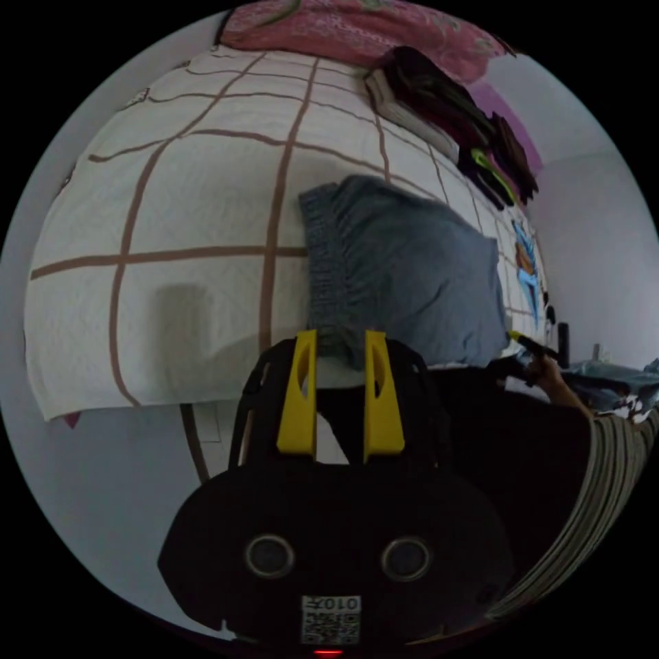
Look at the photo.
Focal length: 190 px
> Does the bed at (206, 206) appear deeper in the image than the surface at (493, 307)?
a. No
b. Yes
a
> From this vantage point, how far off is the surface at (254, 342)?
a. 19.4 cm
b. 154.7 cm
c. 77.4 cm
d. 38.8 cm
a
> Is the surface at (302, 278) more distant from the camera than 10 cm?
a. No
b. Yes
b
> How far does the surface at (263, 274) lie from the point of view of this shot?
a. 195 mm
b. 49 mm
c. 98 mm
a
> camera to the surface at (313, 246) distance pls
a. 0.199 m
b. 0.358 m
a
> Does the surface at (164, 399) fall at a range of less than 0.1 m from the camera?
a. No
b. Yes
a
